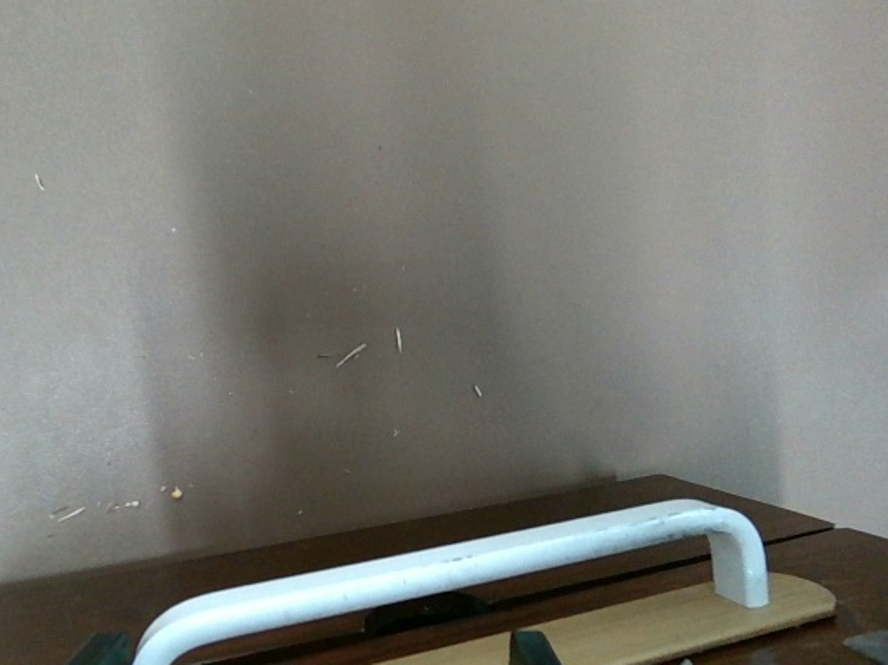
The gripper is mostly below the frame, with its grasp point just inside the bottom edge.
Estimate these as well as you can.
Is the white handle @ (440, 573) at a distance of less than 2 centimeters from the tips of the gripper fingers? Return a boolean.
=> False
